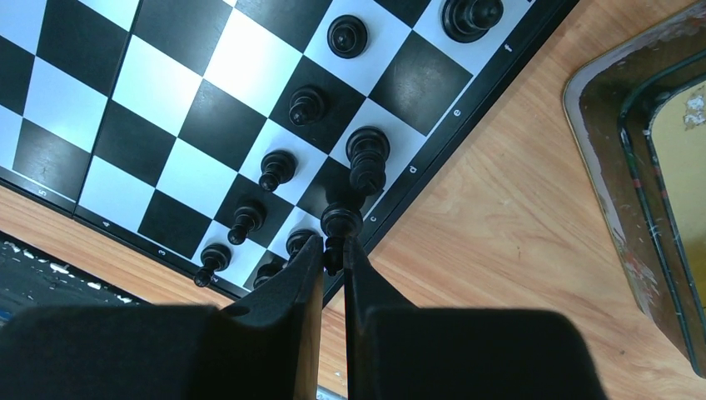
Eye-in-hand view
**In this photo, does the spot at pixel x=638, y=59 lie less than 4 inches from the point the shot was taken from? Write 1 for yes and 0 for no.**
0

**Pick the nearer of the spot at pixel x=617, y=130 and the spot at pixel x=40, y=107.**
the spot at pixel x=617, y=130

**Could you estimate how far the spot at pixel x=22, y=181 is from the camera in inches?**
7.0 inches

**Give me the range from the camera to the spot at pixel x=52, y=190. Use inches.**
7.1 inches

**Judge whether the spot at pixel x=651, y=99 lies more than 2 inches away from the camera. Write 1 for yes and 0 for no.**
1

